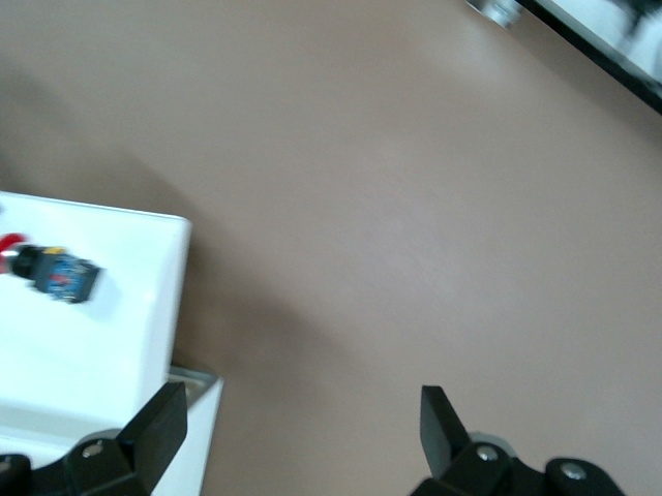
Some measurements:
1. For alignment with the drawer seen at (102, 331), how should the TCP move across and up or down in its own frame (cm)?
Left by 19.6 cm / down by 3.6 cm
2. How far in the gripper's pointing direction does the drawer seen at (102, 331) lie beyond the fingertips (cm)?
About 19.4 cm
